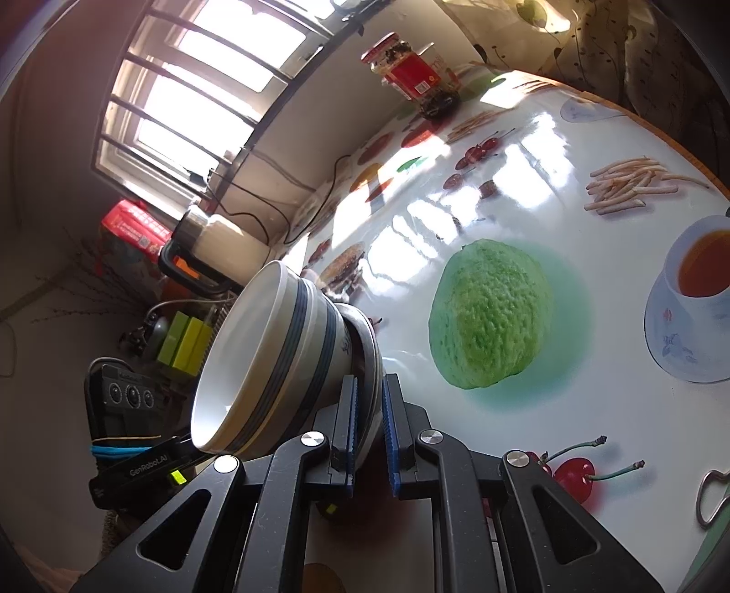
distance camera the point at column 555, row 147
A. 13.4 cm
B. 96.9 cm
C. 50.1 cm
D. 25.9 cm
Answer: A. 13.4 cm
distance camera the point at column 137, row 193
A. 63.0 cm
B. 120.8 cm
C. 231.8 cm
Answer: A. 63.0 cm
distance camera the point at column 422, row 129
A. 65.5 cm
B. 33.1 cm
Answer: B. 33.1 cm
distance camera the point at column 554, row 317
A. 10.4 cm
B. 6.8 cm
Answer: A. 10.4 cm
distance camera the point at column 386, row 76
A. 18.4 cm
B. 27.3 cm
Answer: B. 27.3 cm
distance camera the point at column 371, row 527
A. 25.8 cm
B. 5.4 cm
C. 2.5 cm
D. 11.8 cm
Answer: D. 11.8 cm
